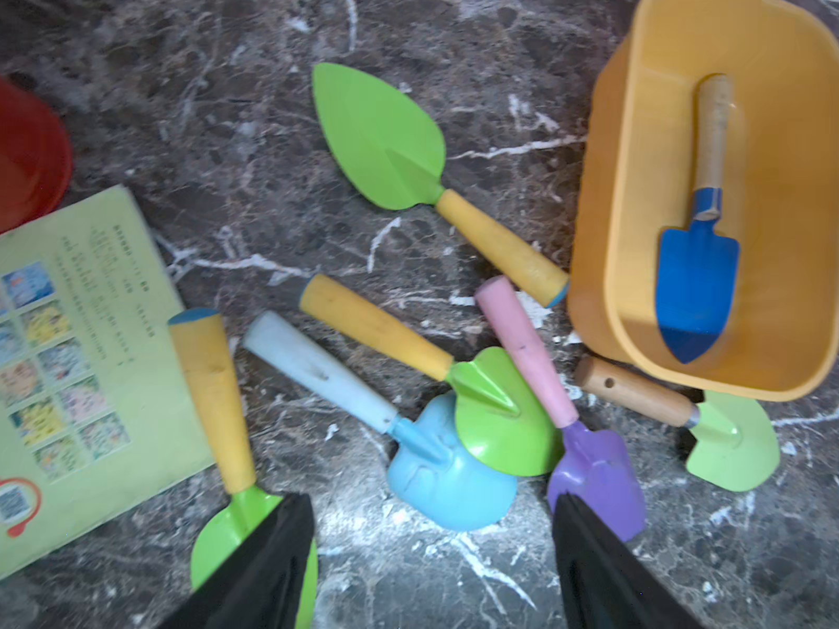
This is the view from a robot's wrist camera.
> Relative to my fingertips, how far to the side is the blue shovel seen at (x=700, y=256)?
21 cm to the right
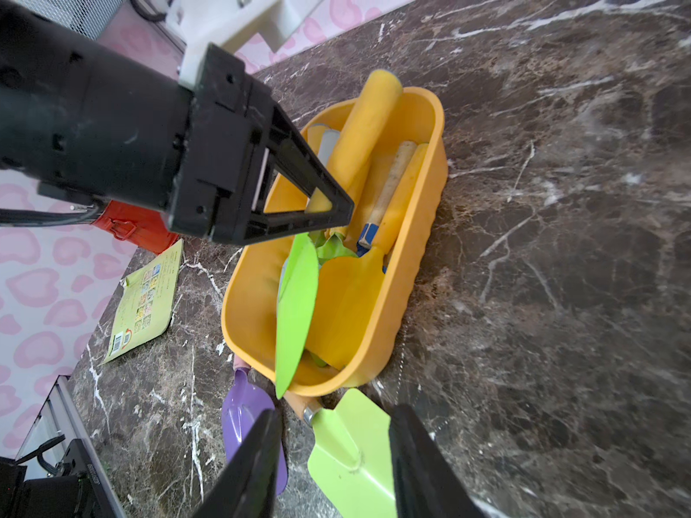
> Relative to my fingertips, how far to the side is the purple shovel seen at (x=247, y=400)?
8 cm to the left
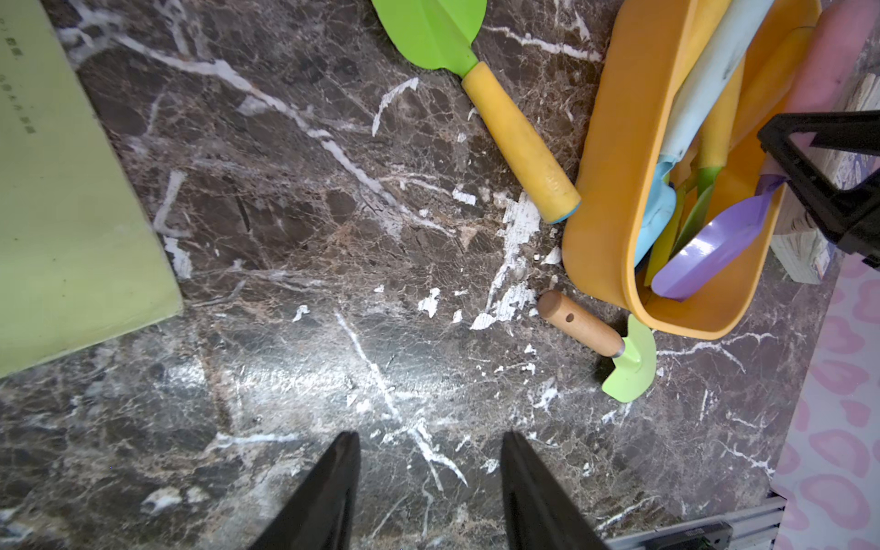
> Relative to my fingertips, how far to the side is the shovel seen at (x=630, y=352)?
18 cm to the right
